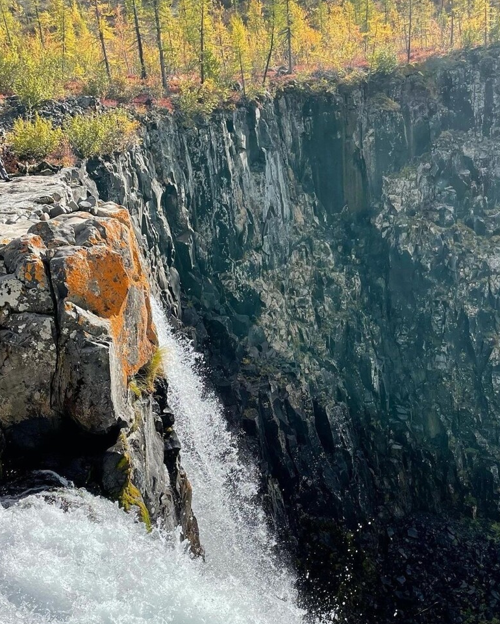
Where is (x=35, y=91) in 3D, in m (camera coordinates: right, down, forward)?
(-10.65, -10.93, 27.76)

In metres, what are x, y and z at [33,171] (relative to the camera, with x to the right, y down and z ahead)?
(-8.23, -5.34, 21.20)

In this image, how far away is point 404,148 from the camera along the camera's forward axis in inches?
1683

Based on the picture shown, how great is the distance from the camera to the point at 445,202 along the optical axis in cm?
4167

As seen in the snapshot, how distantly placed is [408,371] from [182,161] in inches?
835

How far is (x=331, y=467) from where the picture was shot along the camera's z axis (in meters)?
33.0

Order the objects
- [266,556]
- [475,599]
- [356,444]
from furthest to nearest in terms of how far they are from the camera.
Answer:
[356,444], [475,599], [266,556]

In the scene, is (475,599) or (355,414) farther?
(355,414)

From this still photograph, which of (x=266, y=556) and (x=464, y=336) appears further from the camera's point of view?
(x=464, y=336)

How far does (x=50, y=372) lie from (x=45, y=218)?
425 cm

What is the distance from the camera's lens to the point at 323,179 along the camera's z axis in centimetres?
4234

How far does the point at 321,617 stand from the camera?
26.6m

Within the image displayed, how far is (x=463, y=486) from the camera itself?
118 feet

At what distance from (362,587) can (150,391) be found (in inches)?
826

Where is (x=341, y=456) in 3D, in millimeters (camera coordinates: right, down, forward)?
(5576, 8833, 33647)

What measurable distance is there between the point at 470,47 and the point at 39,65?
3339 centimetres

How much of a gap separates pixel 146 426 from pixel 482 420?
31.6 metres

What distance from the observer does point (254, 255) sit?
36330 mm

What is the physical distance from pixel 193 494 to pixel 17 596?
13.1m

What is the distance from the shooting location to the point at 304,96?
40902 mm

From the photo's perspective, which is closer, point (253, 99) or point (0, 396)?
point (0, 396)

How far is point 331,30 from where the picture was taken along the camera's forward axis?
5169 cm

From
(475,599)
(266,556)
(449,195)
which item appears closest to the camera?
(266,556)
